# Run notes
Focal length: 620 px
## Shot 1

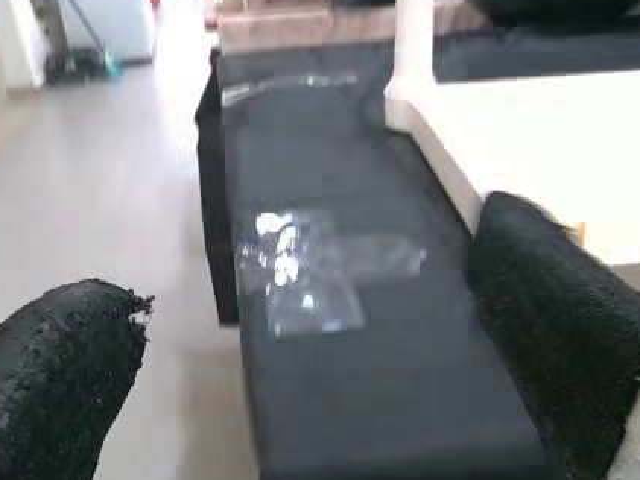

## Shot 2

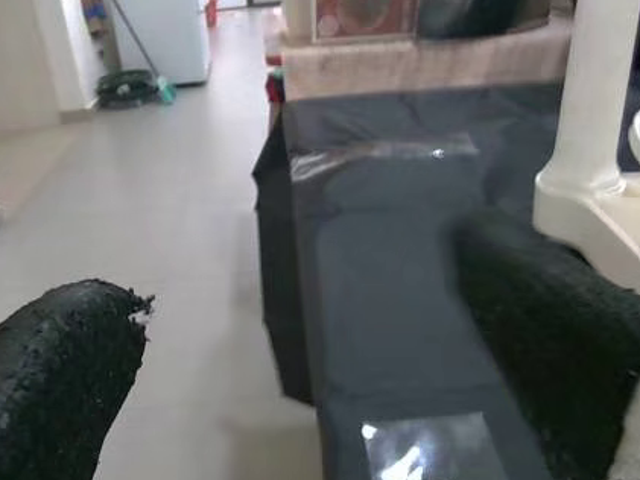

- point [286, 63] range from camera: 1.095 m
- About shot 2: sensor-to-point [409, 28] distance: 1.110 m
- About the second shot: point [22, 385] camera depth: 0.066 m
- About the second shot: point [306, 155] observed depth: 0.618 m
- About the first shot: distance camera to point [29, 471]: 0.064 m
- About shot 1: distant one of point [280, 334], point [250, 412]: point [280, 334]
